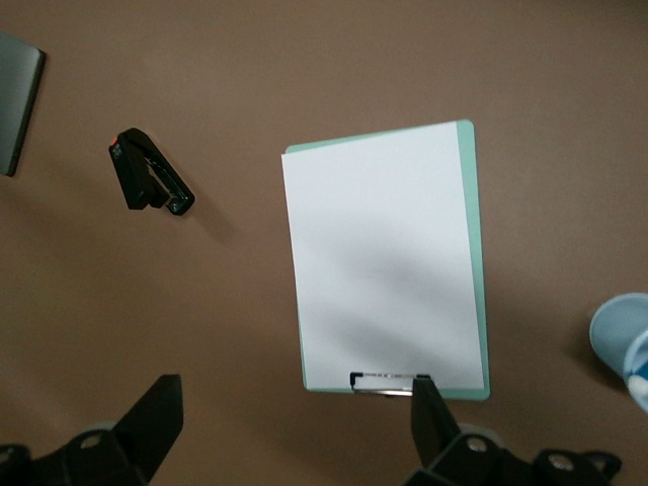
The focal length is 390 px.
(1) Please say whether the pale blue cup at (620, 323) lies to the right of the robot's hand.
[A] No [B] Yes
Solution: [B] Yes
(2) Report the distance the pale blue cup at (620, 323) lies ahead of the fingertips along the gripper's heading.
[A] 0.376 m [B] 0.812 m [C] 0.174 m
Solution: [C] 0.174 m
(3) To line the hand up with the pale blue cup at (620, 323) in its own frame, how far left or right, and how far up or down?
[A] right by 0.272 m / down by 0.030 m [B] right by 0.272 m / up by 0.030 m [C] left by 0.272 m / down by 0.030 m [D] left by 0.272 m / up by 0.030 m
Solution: [A] right by 0.272 m / down by 0.030 m
